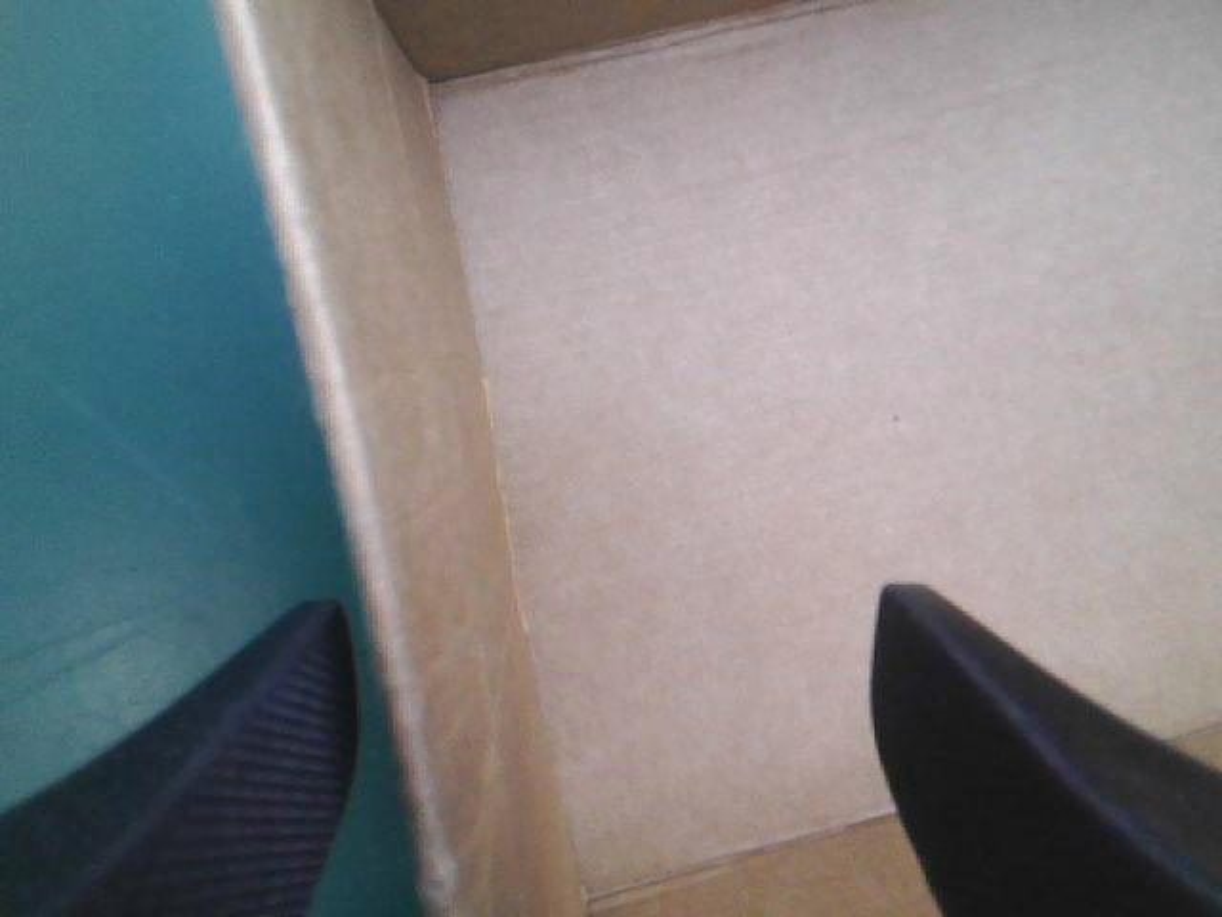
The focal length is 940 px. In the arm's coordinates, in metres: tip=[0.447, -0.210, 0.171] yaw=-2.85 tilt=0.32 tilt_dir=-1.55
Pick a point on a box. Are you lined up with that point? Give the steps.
Box: pixel (736, 319)
Spot straight below the gripper: (576, 538)
Offset right in the picture ~ 0.036 m
Offset up in the picture ~ 0.046 m
Picture right, in the arm's axes = (cos(yaw), sin(yaw)) = (cos(-2.85), sin(-2.85)) = (-0.958, -0.287)
Picture up, in the arm's axes = (-sin(yaw), cos(yaw)) = (0.287, -0.958)
Move = offset right * picture right + offset up * picture up = 0.036 * (-0.958, -0.287) + 0.046 * (0.287, -0.958) = (-0.021, -0.054) m
Goal = tip + move = (0.447, -0.210) + (-0.021, -0.054) = (0.426, -0.264) m
Length of the move = sqrt((-0.021)**2 + (-0.054)**2) = 0.058 m
Lined up (within 0.02 m)? 0.058 >= 0.02, so no
